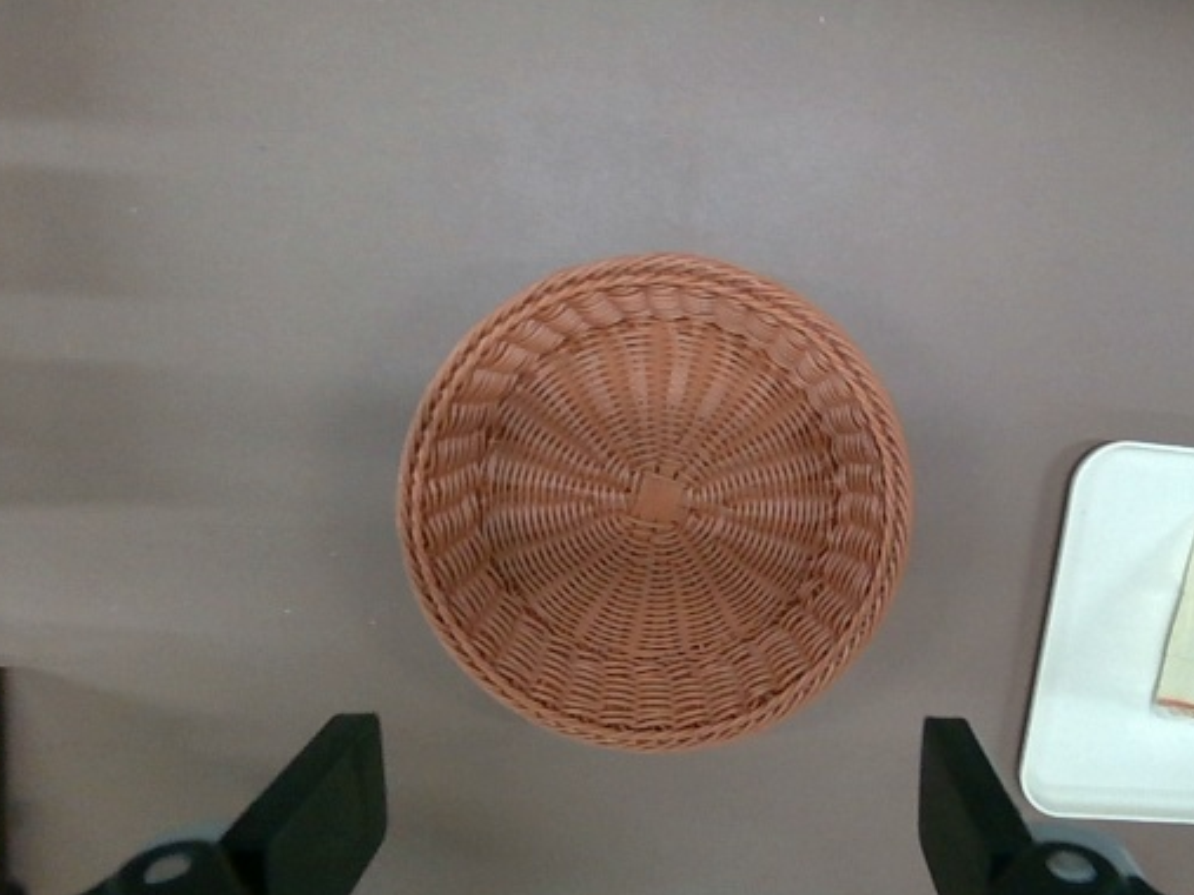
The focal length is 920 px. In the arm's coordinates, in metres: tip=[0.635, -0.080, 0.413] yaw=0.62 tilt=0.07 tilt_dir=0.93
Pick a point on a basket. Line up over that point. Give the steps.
Basket: at (655, 502)
Going straight down, the gripper lands at: (659, 431)
Error right in the image ≈ -0.003 m
Error up in the image ≈ -0.044 m
Image right, in the arm's axes = (cos(yaw), sin(yaw)) = (cos(0.62), sin(0.62)) = (0.814, 0.581)
Image up, in the arm's axes = (-sin(yaw), cos(yaw)) = (-0.581, 0.814)
Move = error right × image right + error up × image up = -0.003 × (0.814, 0.581) + (-0.044) × (-0.581, 0.814) = (0.023, -0.038) m
Goal = tip + move = (0.635, -0.080) + (0.023, -0.038) = (0.658, -0.118) m
Distance to move = √(0.023² + (-0.038)²) = 0.044 m
Lined up already (within 0.02 m)? 0.044 ≥ 0.02, so no
